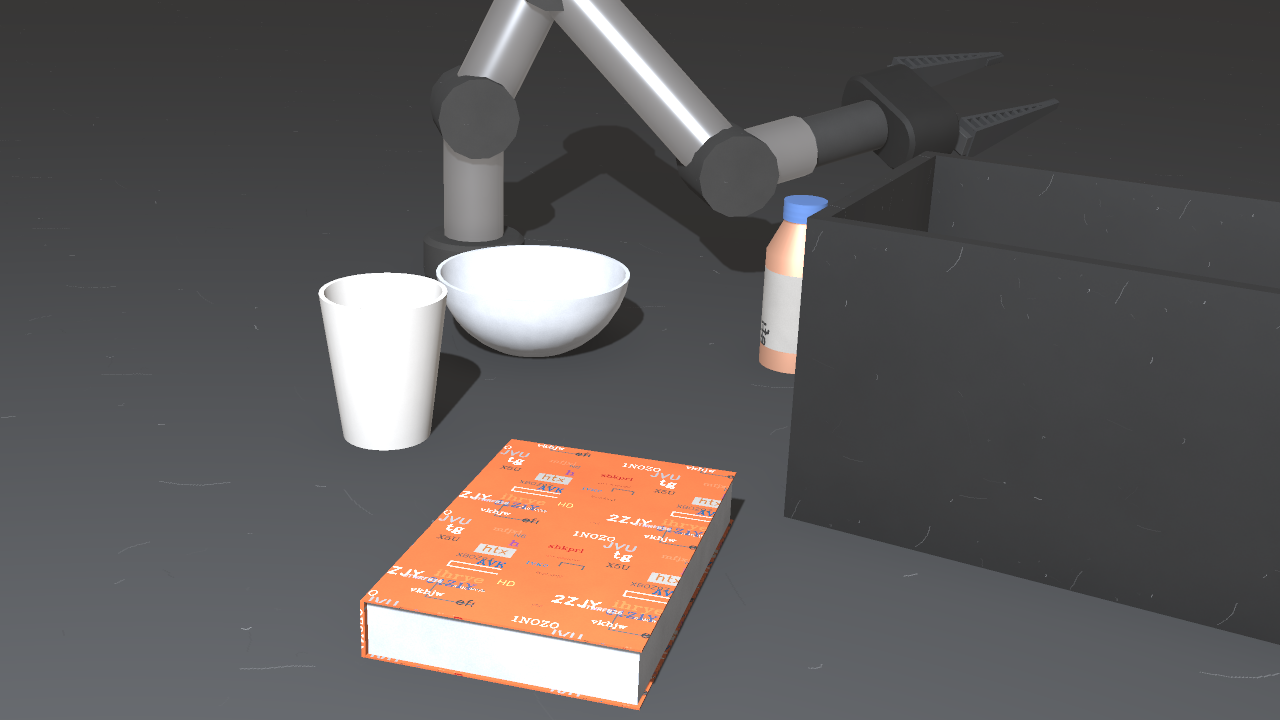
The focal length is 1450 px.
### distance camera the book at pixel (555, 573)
The book at pixel (555, 573) has a depth from the camera of 67.0 centimetres.

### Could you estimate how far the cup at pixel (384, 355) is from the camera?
The range from the camera to the cup at pixel (384, 355) is 83.5 centimetres.

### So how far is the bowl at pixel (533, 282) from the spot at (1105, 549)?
In the real scene, the bowl at pixel (533, 282) and the spot at (1105, 549) are separated by 51.1 centimetres, point to point.

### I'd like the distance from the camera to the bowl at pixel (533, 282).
In camera coordinates, the bowl at pixel (533, 282) has a depth of 109.4 centimetres.

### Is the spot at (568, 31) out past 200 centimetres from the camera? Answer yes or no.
no

